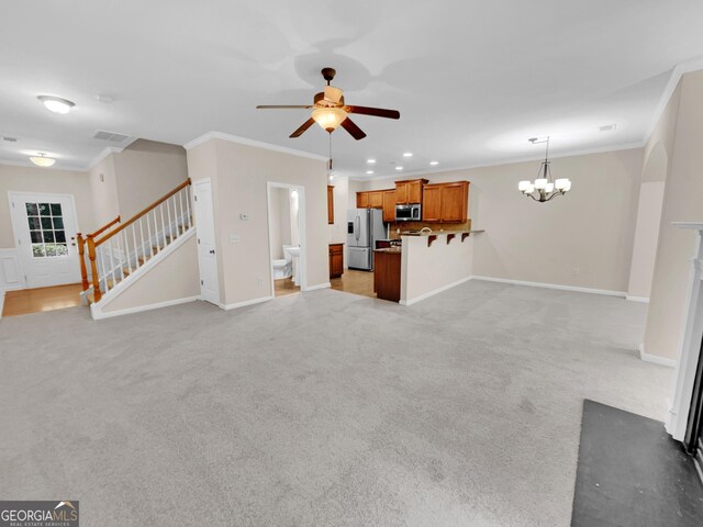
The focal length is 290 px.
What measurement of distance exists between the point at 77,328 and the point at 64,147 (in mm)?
3459

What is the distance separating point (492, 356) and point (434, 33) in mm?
2873

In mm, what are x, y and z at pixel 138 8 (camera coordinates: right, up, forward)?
(-1319, 1585, 1799)

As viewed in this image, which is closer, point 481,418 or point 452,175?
point 481,418

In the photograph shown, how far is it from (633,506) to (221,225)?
484cm

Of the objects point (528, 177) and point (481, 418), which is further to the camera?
point (528, 177)

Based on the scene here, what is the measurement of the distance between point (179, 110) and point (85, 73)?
886 millimetres

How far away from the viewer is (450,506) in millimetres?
1409

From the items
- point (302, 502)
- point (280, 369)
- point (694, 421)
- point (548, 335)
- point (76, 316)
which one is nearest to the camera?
point (302, 502)

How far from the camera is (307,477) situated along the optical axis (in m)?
1.58

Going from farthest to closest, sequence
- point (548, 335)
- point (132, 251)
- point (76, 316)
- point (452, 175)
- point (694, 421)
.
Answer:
point (452, 175)
point (132, 251)
point (76, 316)
point (548, 335)
point (694, 421)

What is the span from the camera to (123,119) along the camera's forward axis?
3641 mm

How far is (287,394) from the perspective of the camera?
7.70 feet

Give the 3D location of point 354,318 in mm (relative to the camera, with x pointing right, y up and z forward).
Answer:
(39, -792, 4137)

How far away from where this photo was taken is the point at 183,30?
6.57 feet

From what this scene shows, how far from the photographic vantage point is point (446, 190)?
22.3 ft

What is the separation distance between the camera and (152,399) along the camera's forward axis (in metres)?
2.28

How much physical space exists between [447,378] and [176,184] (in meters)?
6.05

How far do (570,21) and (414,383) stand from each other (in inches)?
113

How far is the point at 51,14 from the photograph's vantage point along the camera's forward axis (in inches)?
72.7

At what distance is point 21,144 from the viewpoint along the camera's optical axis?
4809mm

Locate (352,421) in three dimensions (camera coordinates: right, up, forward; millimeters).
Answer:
(4, -1104, 2031)

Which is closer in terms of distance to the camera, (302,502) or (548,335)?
(302,502)
